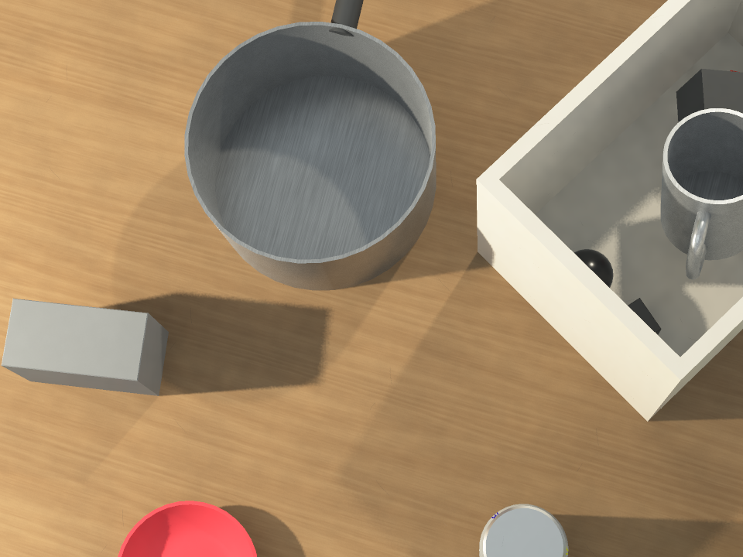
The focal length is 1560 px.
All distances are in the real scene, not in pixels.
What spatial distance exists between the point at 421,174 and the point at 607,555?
0.355m

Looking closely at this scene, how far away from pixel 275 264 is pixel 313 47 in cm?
19.3

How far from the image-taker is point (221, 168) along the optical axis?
135.1 centimetres

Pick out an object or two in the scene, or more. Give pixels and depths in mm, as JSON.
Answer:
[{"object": "pot", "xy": [314, 152], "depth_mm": 1348}]

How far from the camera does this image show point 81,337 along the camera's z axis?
1244 millimetres

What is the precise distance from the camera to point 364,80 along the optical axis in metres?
1.354

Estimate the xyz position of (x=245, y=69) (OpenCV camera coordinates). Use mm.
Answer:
(-104, -173, 1295)

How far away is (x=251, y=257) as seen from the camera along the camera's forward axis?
125.6 cm

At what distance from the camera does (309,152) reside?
134.8 cm

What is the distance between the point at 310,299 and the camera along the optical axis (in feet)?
4.344

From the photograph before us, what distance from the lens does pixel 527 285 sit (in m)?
1.256

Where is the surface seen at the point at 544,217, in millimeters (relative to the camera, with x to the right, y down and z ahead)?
(146, -51, 1322)

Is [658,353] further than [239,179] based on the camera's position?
No

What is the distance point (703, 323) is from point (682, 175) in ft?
0.480

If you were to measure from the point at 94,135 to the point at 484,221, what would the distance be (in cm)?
38.0

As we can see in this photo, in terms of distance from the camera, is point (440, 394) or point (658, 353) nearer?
point (658, 353)

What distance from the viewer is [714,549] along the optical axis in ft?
4.121

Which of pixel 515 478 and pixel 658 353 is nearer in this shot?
pixel 658 353
